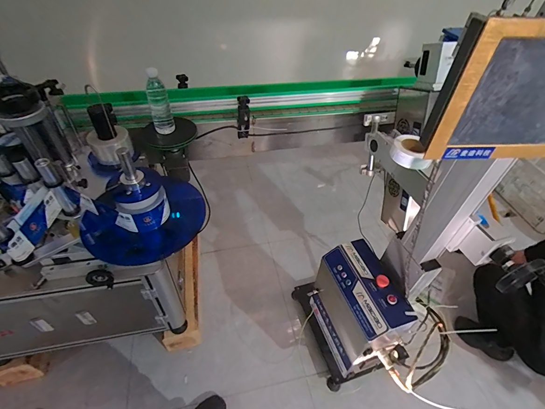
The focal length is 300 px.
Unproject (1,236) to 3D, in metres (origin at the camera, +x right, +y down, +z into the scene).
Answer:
(-0.535, 0.063, 0.590)

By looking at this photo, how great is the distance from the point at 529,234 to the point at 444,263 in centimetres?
91.6

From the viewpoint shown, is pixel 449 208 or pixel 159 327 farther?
pixel 159 327

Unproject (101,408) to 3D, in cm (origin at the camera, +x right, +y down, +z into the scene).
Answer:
(-77.8, 92.7, 135.8)

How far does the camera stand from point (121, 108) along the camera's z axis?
3.390ft

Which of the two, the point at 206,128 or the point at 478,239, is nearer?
the point at 478,239

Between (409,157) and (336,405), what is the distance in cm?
115.2

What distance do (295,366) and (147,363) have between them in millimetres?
719

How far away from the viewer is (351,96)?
4.120 ft

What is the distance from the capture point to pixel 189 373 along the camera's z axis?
1417mm

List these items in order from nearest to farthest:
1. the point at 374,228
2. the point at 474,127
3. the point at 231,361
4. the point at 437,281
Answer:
the point at 474,127 < the point at 231,361 < the point at 437,281 < the point at 374,228

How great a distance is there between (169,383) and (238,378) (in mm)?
321

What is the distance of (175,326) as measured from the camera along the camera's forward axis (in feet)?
4.39

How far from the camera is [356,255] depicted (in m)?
1.07

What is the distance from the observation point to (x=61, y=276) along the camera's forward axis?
981 millimetres

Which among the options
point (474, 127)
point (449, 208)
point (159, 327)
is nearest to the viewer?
point (474, 127)

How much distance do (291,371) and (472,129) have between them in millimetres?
1352

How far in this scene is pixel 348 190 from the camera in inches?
99.39

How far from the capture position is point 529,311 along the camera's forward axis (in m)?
1.37

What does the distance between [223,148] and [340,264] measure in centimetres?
66.1

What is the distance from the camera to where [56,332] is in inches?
46.84

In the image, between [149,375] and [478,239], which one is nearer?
[478,239]

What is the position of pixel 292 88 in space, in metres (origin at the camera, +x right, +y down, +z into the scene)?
(0.082, -0.465, 1.205)
